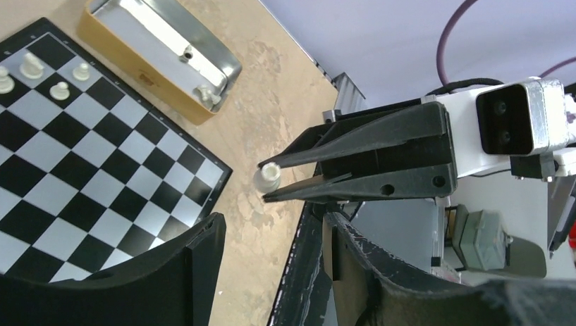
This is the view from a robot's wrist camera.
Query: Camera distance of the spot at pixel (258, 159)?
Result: Approx. 522 millimeters.
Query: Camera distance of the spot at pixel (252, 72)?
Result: Approx. 560 millimeters.
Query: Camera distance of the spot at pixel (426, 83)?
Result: Approx. 719 millimeters.
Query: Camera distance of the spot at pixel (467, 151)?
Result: Approx. 204 millimeters.
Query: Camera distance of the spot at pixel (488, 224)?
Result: Approx. 2075 millimeters.
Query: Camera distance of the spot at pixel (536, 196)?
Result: Approx. 2221 millimeters.
